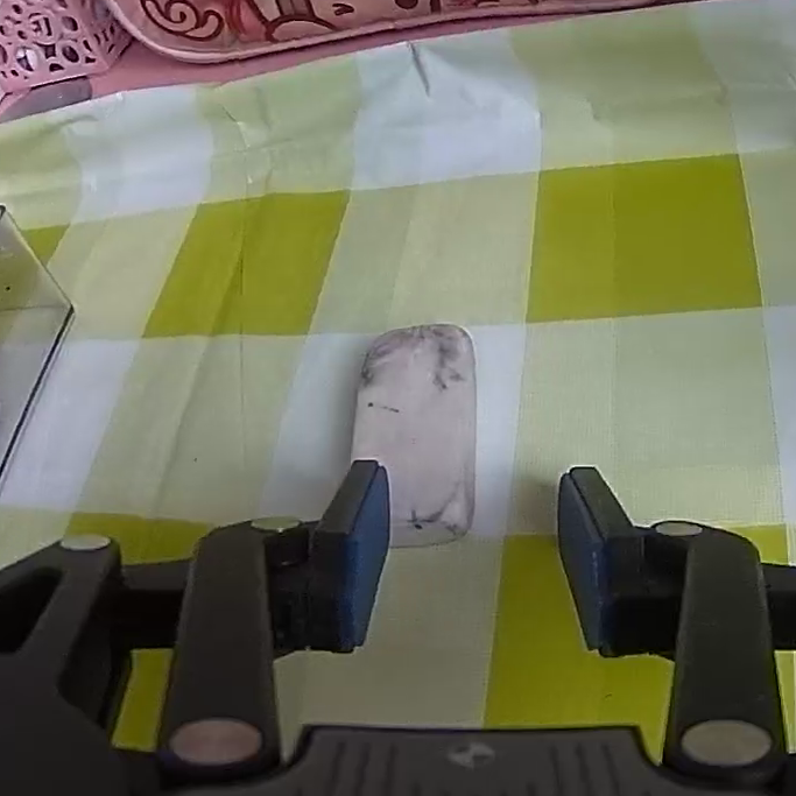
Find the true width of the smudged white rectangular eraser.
2.7 cm.
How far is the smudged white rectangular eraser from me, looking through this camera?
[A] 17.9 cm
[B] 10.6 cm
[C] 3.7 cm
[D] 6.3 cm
A
